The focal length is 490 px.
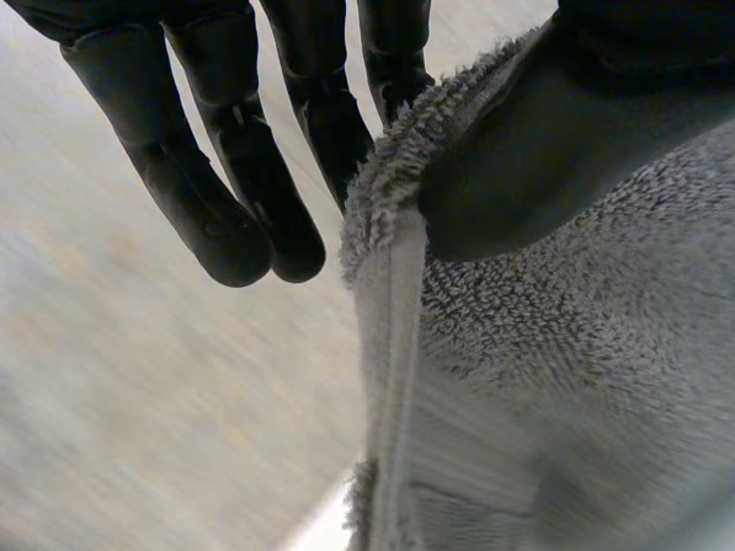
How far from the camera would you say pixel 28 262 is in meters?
0.56

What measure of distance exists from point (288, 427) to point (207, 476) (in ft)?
0.37

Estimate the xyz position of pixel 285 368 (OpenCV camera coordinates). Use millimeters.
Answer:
(-107, 121, 629)

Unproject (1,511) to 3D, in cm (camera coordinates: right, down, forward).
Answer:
(-40.2, 26.0, 52.7)

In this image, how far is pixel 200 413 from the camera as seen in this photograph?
0.59 metres

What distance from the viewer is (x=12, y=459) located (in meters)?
0.54

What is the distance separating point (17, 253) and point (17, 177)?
9.1 cm

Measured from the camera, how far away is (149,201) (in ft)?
1.98

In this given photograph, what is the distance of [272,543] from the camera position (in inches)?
23.59

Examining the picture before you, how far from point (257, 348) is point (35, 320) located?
10.04 inches

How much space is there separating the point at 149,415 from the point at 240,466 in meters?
0.13

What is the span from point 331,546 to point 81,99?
607 mm

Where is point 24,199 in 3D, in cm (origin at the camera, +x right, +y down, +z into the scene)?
(-40.3, -8.9, 56.8)

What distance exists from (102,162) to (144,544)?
46.1 cm

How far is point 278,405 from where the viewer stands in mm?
621

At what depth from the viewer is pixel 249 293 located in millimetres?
627

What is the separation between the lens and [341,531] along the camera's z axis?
531 millimetres

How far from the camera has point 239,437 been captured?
1.978ft
